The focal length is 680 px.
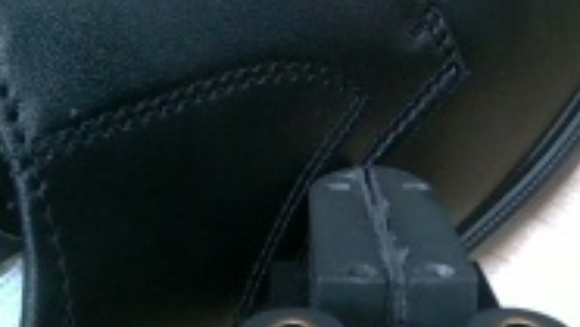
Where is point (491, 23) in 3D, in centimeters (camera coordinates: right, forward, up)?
(3.4, 11.5, 2.4)

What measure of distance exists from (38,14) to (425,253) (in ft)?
0.173

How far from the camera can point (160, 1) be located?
0.083 m

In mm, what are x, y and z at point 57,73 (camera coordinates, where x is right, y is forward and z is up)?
(-26, 78, 10)

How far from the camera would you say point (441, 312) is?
0.255 ft

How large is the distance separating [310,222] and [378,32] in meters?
0.029

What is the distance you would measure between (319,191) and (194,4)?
0.102 feet

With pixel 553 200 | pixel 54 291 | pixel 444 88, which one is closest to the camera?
pixel 54 291

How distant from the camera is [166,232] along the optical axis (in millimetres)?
87

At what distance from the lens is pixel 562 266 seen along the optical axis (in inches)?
5.61

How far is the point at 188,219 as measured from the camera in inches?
3.48

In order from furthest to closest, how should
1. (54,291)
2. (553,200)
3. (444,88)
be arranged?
(553,200) → (444,88) → (54,291)

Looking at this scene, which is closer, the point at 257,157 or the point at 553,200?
the point at 257,157

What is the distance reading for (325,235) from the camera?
8.6 centimetres

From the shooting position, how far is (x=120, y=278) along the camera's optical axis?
8.5 centimetres

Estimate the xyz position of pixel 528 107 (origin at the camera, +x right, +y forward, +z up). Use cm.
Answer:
(4.8, 13.5, 1.1)

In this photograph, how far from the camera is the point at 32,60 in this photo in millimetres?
77

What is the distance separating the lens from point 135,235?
3.33 inches

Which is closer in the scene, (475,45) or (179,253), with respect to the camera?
(179,253)

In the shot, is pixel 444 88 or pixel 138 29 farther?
pixel 444 88

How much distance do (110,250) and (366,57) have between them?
0.044 meters

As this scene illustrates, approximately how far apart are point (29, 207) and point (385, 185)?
1.91 inches

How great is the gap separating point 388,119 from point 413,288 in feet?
0.118
